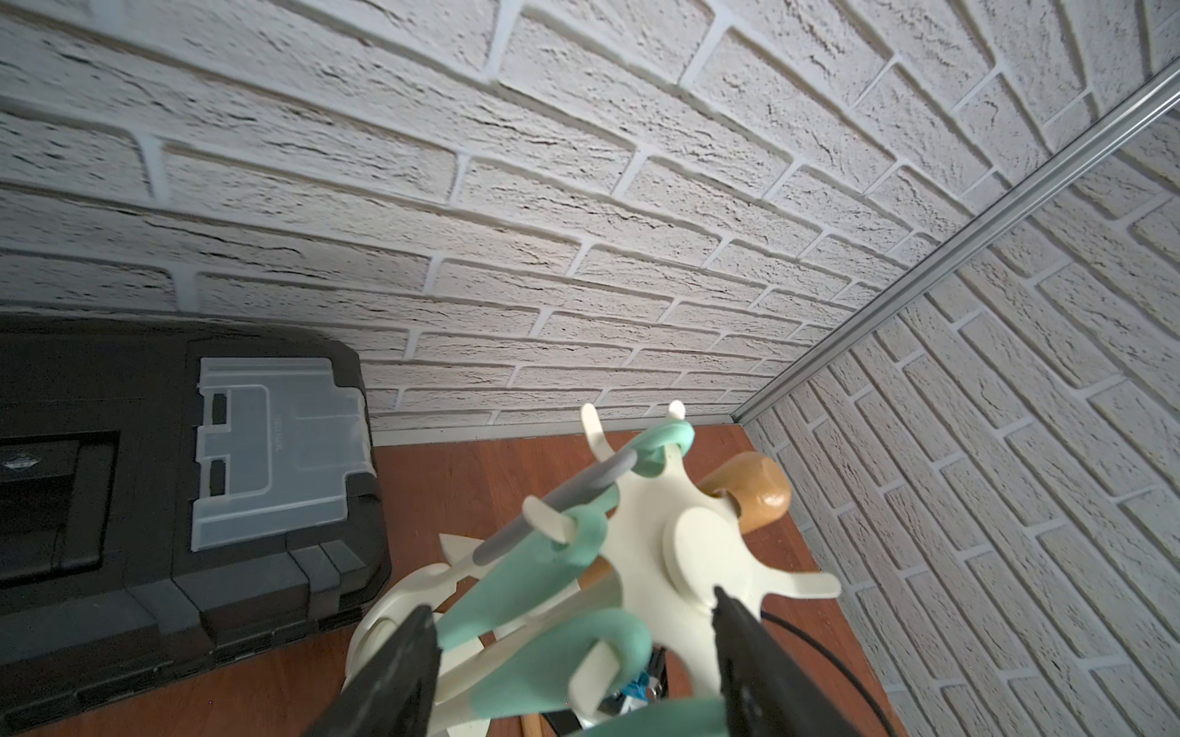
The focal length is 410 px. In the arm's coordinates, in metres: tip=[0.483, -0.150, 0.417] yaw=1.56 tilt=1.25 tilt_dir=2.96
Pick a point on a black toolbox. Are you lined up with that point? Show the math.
Black toolbox: pixel (160, 478)
Spot straight below the gripper: (413, 714)
Offset right in the image ≈ -0.175 m
Offset up in the image ≈ 0.100 m
Image right, in the arm's axes = (cos(yaw), sin(yaw)) = (cos(1.56), sin(1.56)) = (0.011, 1.000)
Image up, in the arm's axes = (-sin(yaw), cos(yaw)) = (-1.000, 0.011)
Move = offset right × image right + offset up × image up = -0.175 × (0.011, 1.000) + 0.100 × (-1.000, 0.011) = (-0.102, -0.174) m
Target = tip + move = (0.483, -0.150) + (-0.102, -0.174) = (0.381, -0.324) m
Distance to move = √((-0.102)² + (-0.174)²) = 0.202 m
Lined up (within 0.02 m)? 0.202 ≥ 0.02, so no
